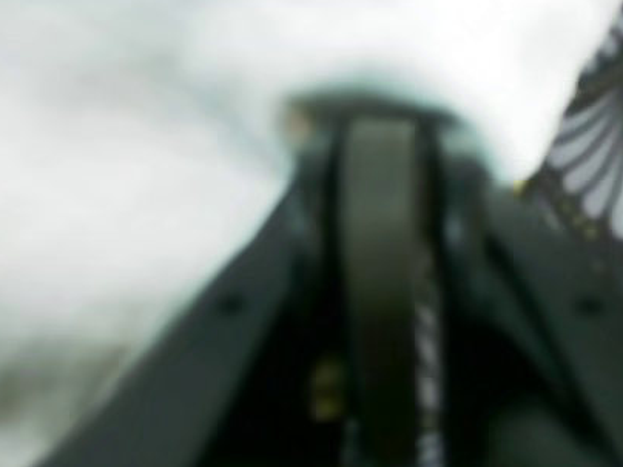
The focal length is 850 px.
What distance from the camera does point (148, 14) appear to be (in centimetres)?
11.5

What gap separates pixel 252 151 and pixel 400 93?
22 millimetres

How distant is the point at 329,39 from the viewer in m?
0.11

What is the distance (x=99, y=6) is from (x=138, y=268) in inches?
1.37

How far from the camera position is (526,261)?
87 mm

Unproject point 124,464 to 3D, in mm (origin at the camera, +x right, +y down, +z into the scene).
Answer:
(-14, 18, 67)

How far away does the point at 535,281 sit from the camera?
0.276 feet

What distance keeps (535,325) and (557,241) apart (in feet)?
0.05

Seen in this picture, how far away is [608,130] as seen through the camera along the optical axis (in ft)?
0.44

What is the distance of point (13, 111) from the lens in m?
0.12

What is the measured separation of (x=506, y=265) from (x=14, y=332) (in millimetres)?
69

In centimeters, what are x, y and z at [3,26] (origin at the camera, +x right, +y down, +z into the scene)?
(-4.0, -2.7, 11.7)

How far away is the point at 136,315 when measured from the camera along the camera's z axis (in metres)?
0.12

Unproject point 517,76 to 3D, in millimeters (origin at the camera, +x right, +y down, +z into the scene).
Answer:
(29, -22, 117)

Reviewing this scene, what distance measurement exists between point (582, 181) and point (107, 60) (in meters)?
0.07

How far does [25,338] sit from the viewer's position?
4.71 inches

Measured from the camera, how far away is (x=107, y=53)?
0.383 ft
